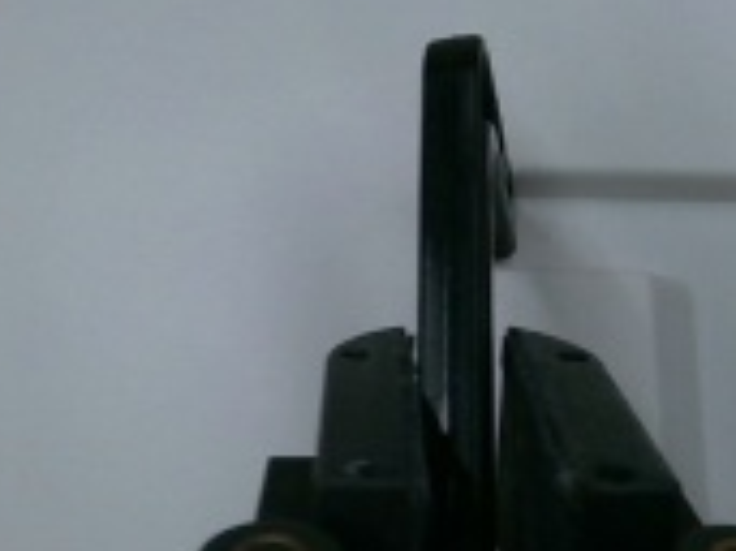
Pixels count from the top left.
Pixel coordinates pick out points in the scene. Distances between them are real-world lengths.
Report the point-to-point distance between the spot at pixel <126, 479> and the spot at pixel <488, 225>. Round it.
0.07 m.
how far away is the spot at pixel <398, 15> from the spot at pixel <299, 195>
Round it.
0.04 m.
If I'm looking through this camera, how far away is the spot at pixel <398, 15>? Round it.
0.16 m.
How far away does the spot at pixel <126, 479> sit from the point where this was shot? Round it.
0.13 m.
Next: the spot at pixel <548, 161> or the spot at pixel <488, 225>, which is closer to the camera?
The spot at pixel <488, 225>.
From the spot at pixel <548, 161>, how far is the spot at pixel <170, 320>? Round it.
0.06 m.
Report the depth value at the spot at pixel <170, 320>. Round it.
0.14 m.
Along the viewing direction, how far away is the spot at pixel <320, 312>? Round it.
0.14 m.
